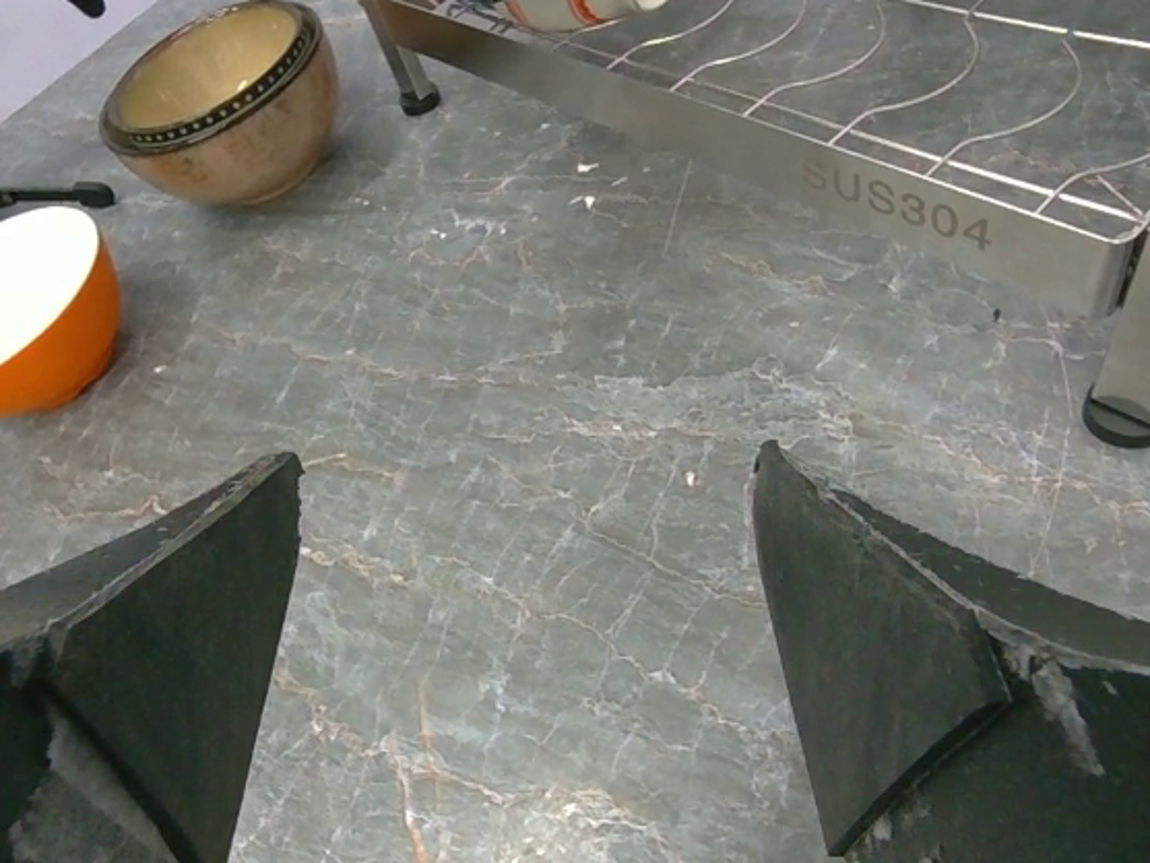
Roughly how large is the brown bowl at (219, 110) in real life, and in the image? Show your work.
Actual span ~ 12.4 cm
Edge pixels: (106, 102), (337, 102)
Span in pixels = 337 - 106 = 231 px
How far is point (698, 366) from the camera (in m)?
0.335
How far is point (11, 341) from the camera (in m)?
0.441
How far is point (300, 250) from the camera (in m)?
0.455
